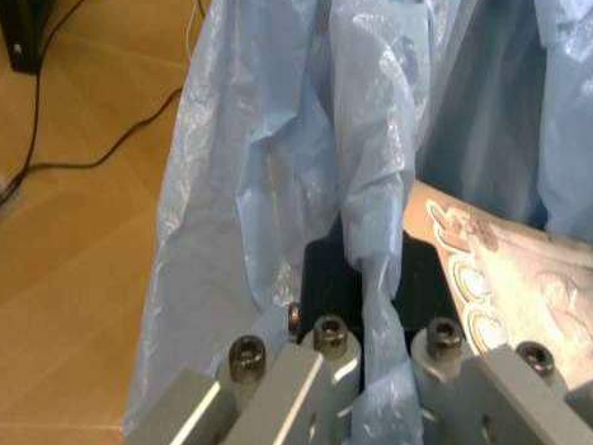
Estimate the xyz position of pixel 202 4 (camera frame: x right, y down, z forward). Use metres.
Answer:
(-0.304, -0.534, 1.388)

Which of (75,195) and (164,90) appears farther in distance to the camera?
(164,90)

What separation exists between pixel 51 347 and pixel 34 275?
0.417ft

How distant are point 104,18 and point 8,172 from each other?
0.470 meters

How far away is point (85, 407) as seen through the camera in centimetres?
76.8

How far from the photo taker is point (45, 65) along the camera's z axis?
1.106 m

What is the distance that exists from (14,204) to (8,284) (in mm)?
147

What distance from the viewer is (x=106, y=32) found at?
121.7cm

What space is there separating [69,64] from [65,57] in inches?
0.91

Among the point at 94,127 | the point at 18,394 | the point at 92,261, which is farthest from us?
the point at 94,127

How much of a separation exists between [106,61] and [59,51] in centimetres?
11.1

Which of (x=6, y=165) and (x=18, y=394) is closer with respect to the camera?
(x=18, y=394)

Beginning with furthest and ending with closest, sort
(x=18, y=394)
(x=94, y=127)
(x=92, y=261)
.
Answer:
1. (x=94, y=127)
2. (x=92, y=261)
3. (x=18, y=394)

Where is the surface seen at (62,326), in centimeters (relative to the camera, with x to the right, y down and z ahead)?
(-44.6, 15.0, 82.4)

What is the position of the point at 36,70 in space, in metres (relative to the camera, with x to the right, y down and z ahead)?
(-0.647, -0.284, 1.085)

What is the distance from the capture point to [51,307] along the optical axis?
837mm

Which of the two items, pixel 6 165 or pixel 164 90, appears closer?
pixel 6 165

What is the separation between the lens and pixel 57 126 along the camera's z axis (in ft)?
3.380

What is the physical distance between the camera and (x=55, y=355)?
0.797 m

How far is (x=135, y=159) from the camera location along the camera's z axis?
1043 millimetres

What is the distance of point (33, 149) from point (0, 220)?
155mm

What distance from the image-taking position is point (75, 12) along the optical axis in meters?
1.218

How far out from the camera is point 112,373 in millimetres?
806
